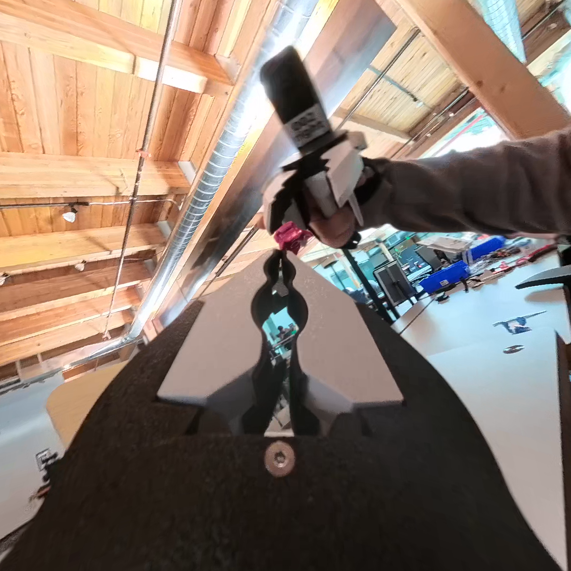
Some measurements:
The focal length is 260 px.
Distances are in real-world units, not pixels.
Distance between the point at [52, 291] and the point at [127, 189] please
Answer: Around 258 centimeters, point to point.
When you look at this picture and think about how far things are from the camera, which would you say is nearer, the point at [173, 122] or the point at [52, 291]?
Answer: The point at [173, 122], by the look of it.
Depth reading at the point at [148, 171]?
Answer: It's about 281 centimeters away.
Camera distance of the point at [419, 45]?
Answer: The camera is 347 centimeters from the point at [419, 45].
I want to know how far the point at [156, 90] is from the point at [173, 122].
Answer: Somewhere around 97 centimeters.
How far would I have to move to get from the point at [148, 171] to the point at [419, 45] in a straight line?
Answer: It comes to 394 centimeters.
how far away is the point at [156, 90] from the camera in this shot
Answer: It's 173 centimeters away.
